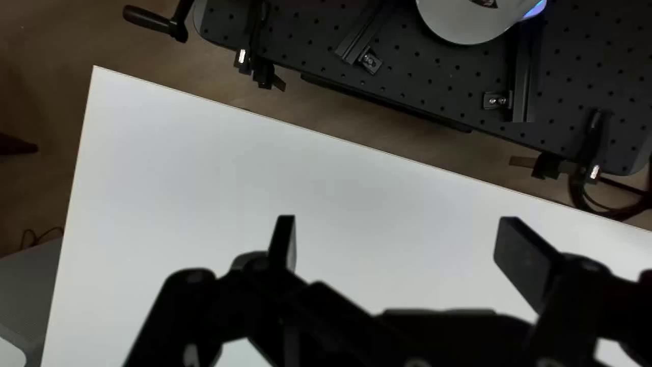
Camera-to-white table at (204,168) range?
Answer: 61.3cm
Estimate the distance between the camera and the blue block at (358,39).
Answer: not found
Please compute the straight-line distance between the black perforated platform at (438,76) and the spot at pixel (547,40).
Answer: 14.8cm
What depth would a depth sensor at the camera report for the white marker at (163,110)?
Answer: white marker not found
